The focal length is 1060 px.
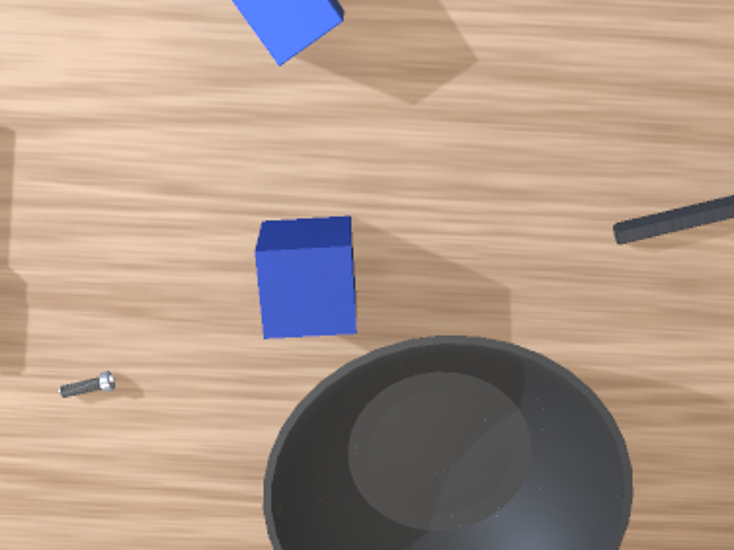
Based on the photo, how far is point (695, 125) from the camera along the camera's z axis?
1.201 feet

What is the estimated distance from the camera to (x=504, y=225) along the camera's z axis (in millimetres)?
378

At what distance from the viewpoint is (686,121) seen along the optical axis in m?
0.365

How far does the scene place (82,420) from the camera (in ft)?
1.326

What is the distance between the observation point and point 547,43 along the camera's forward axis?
0.355 metres

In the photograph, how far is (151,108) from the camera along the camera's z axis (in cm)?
36.0

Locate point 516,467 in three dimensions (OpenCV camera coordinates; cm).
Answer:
(5.7, 7.4, 40.9)

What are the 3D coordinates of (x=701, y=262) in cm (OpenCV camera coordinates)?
(11.9, -0.4, 38.4)

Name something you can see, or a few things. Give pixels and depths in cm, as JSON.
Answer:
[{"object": "bowl", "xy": [448, 492], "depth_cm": 41.3}, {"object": "cube", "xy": [307, 277], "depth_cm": 35.0}, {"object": "bolt", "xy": [90, 385], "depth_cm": 39.2}]

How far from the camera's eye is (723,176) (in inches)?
14.67

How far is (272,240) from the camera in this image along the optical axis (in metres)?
0.355
